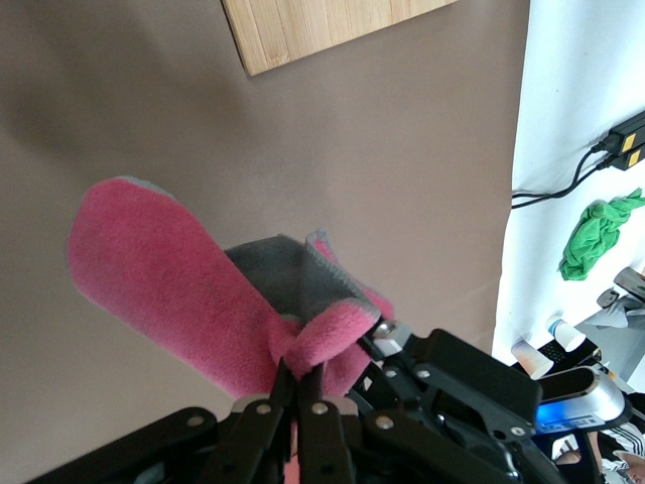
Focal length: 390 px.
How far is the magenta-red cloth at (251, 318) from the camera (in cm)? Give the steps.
True span ≈ 15.5 cm
Opposite edges: (69, 234), (363, 370)
Span in the image = √((363 - 69)² + (370 - 234)²) = 324 px
Depth = focal length · true span / span in the image = 390 · 15.5 / 324 = 18.7 cm
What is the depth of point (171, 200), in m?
0.201
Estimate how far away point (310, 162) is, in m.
0.456
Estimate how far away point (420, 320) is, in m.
0.779
